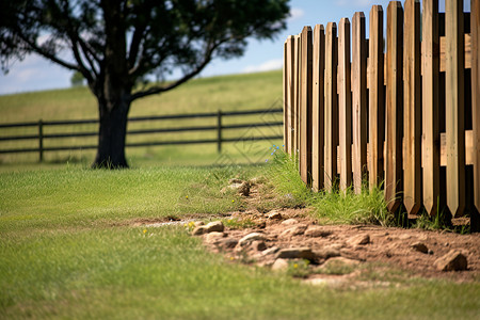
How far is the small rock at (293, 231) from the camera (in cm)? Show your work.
Opposite edges: (280, 234), (307, 228)
Actual size ≈ 25.0 cm
Apparent size = sqrt((307 - 280)^2 + (234 - 228)^2) = 28 px
Focal length ≈ 1110 px
Depth = focal length * actual size / apparent size = 1110 * 25.0 / 28 = 991.1 cm
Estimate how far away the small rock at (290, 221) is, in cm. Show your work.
Opposite edges: (281, 223), (298, 221)
Actual size ≈ 17.5 cm
Apparent size = sqrt((298 - 281)^2 + (223 - 221)^2) = 17 px
Depth = focal length * actual size / apparent size = 1110 * 17.5 / 17 = 1142.6 cm
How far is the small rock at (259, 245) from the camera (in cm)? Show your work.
Opposite edges: (250, 245), (266, 245)
Actual size ≈ 13.6 cm
Apparent size = 266 - 250 = 16 px
Depth = focal length * actual size / apparent size = 1110 * 13.6 / 16 = 943.5 cm
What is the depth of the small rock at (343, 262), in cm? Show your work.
Opposite edges: (323, 262), (360, 262)
Actual size ≈ 28.0 cm
Apparent size = 360 - 323 = 37 px
Depth = focal length * actual size / apparent size = 1110 * 28.0 / 37 = 840.0 cm
